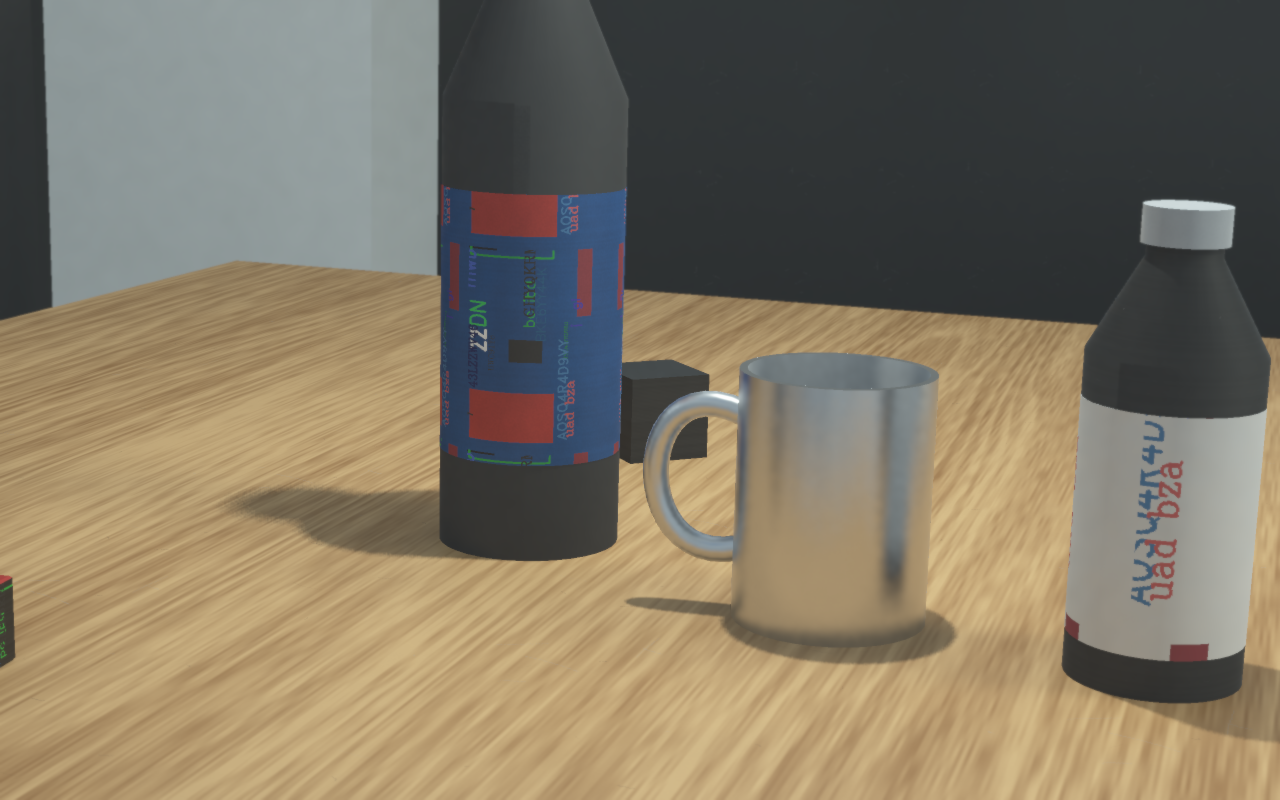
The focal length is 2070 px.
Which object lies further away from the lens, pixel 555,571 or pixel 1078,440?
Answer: pixel 555,571
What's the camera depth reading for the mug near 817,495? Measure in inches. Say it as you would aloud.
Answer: twenty-nine inches
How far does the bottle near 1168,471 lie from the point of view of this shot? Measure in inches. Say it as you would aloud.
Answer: twenty-seven inches
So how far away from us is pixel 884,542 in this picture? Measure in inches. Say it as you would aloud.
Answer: twenty-nine inches
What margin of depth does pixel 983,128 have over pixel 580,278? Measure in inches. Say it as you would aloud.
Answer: one hundred thirty-one inches
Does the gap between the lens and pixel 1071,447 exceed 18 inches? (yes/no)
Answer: yes
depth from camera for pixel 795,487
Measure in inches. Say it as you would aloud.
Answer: twenty-nine inches
